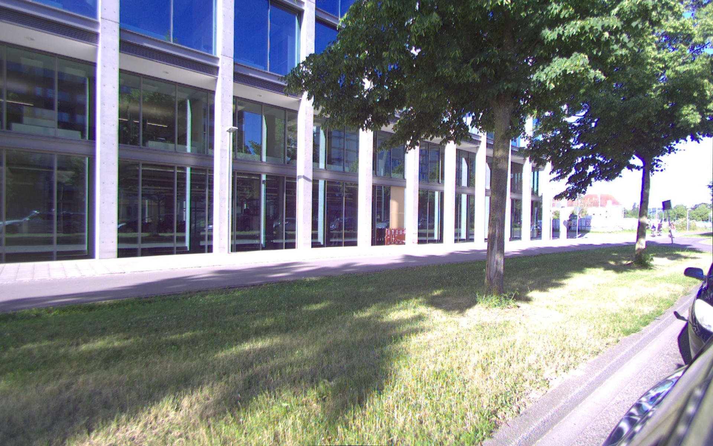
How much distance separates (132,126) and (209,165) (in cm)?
1221

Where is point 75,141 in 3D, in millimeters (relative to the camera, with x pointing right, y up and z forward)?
(-9383, 2521, 12535)

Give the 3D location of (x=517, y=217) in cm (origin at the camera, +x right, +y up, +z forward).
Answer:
(1511, 9, 3368)

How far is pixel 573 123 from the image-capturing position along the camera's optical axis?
13976 mm

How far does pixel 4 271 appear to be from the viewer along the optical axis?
8.98 metres

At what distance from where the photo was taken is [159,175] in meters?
24.2

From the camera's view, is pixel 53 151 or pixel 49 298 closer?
pixel 49 298

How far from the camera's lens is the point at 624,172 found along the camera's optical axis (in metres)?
15.4

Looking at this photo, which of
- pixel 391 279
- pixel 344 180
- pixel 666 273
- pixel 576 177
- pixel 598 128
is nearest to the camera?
pixel 391 279

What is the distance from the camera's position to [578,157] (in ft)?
47.7

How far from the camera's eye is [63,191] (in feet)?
41.0

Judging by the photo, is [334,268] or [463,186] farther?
[463,186]

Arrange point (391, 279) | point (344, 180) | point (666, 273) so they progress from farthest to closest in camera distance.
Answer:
point (344, 180) → point (666, 273) → point (391, 279)

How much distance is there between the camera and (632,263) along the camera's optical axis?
12985mm

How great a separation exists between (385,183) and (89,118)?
14.8 m

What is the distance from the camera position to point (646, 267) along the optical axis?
11.8 meters

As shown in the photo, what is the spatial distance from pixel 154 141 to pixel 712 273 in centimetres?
2551

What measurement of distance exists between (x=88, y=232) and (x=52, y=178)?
202 cm

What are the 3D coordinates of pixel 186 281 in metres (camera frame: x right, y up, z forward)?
(-3.71, -1.36, 8.31)

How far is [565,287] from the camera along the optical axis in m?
8.09

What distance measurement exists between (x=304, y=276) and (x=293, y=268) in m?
1.31

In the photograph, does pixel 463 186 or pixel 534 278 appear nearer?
pixel 534 278

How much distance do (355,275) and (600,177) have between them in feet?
39.7
